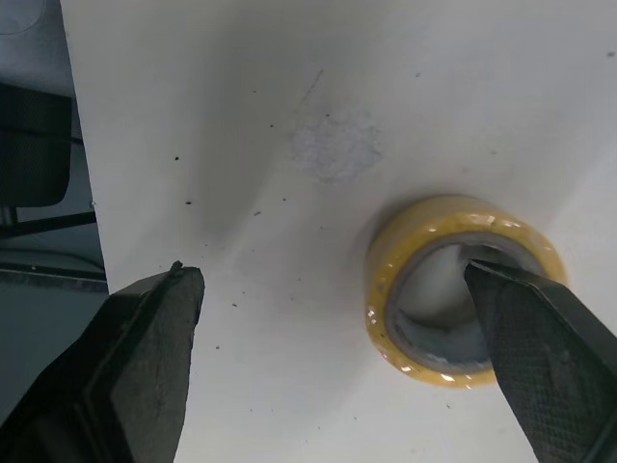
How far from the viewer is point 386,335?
95 millimetres

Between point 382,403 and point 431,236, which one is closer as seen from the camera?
point 431,236

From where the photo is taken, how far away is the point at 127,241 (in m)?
0.109

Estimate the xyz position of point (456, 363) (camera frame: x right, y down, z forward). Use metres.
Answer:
(0.038, 0.033, 0.097)

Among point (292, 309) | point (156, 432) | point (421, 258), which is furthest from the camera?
point (292, 309)

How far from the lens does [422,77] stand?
0.302 feet

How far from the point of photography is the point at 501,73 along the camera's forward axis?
0.091 metres

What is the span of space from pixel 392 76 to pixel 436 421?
103 millimetres

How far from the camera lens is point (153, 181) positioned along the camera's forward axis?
10.4 centimetres

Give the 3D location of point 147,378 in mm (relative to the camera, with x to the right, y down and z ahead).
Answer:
(-27, 24, 64)

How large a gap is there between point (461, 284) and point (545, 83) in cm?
5.5

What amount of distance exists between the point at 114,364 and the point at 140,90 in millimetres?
70

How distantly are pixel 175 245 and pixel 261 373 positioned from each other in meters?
0.048

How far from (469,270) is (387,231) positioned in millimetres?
24

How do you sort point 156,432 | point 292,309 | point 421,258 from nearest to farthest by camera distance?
point 156,432, point 421,258, point 292,309

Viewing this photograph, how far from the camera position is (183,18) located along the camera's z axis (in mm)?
90

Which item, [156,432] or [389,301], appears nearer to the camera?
[156,432]

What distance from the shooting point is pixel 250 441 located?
0.421 feet

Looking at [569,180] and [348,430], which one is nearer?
[569,180]

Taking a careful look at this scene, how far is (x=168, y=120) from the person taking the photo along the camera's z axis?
0.098 meters

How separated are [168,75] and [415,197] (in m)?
0.071

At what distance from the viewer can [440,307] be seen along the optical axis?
0.347 feet

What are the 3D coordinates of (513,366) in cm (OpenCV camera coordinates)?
(4.4, 2.8, 8.0)
